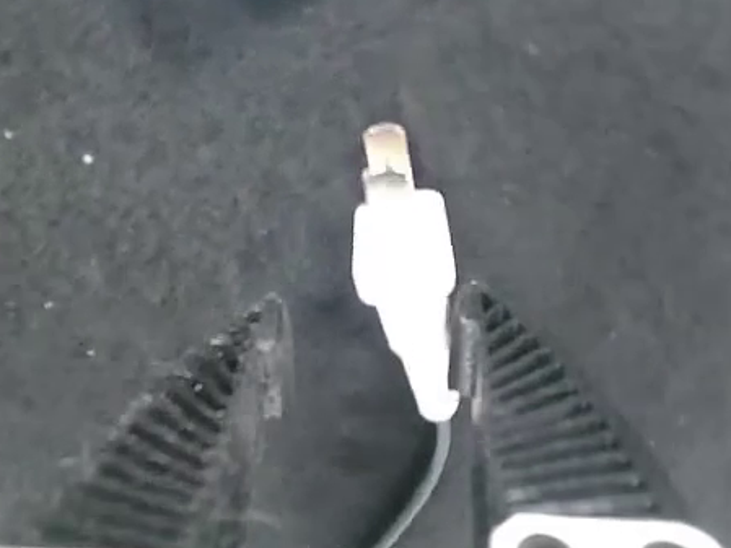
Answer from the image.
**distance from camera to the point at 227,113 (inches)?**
4.4 in

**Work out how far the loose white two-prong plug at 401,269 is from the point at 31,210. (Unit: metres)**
0.058 m

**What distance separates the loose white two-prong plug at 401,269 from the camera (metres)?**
0.113 m

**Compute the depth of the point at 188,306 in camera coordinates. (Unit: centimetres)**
12.4 cm

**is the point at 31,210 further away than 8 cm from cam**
Yes

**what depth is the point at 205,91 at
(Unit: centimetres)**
10.9 cm

